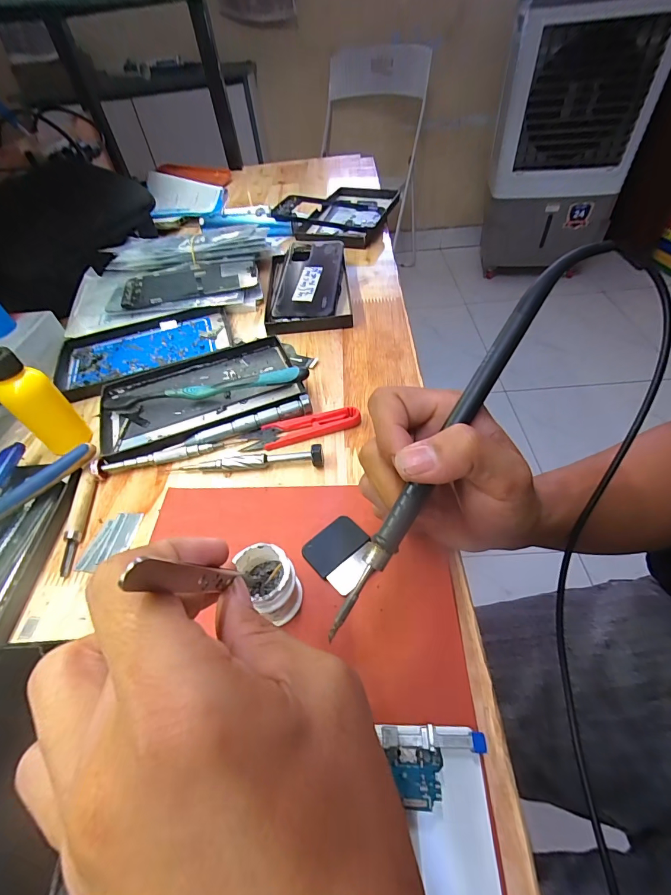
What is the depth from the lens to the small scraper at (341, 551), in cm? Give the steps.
Opposite edges: (309, 540), (355, 586)
Actual size parallel to the image plane ~ 4.2 cm
Apparent size = sqrt((355 - 309)**2 + (586 - 540)**2) = 65 px
Focal length ~ 380 px
Depth = focal length * actual size / apparent size = 380 * 4.2 / 65 = 24.6 cm
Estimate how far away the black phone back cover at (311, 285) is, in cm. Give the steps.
Opposite edges: (308, 243), (308, 320)
Actual size parallel to the image plane ~ 9.5 cm
Apparent size = 320 - 243 = 77 px
Depth = focal length * actual size / apparent size = 380 * 9.5 / 77 = 46.9 cm
